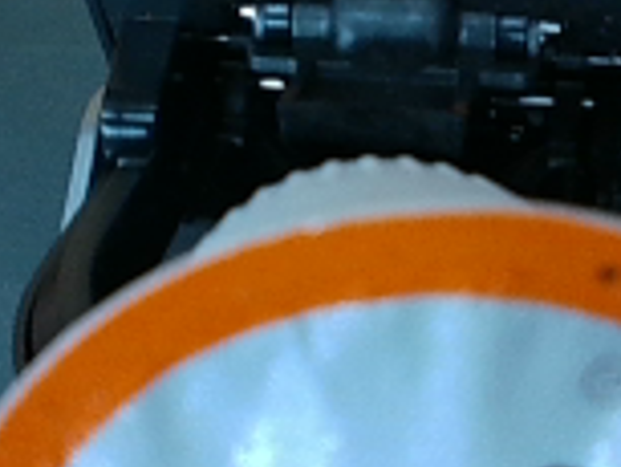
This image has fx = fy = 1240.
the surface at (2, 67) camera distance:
60.6 centimeters
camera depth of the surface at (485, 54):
22.4 centimeters
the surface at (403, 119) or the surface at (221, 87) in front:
the surface at (403, 119)
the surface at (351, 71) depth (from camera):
22.1 centimeters
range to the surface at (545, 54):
22.7 centimeters
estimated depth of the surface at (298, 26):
22.6 centimeters
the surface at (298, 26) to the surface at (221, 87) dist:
2.3 centimeters
